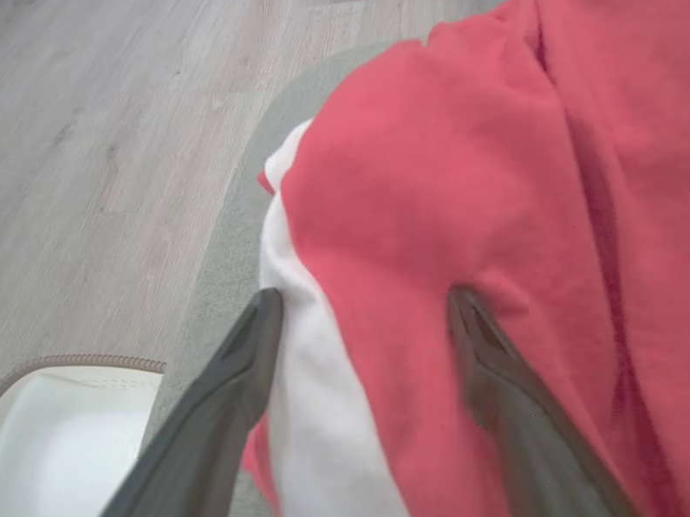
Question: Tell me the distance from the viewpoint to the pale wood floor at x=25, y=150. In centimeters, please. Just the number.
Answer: 103.6

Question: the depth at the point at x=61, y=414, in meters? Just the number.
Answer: 0.493

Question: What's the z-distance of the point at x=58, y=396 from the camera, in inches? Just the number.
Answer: 19.4

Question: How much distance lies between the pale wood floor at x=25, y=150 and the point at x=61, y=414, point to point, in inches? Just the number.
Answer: 32.7

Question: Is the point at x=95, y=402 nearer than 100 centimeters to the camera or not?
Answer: Yes

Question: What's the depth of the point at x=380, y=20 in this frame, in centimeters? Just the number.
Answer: 97.7

